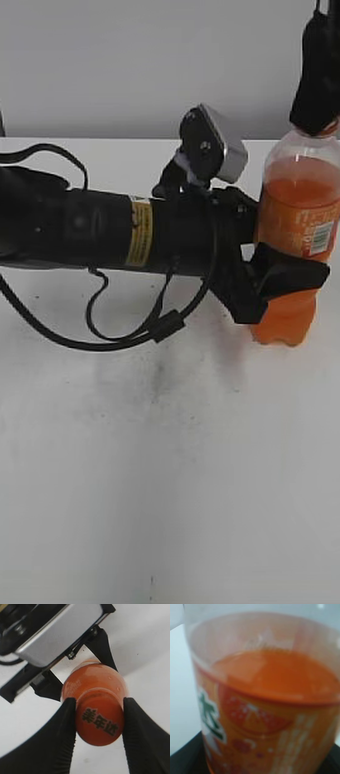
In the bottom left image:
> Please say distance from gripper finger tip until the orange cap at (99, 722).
1.4 cm
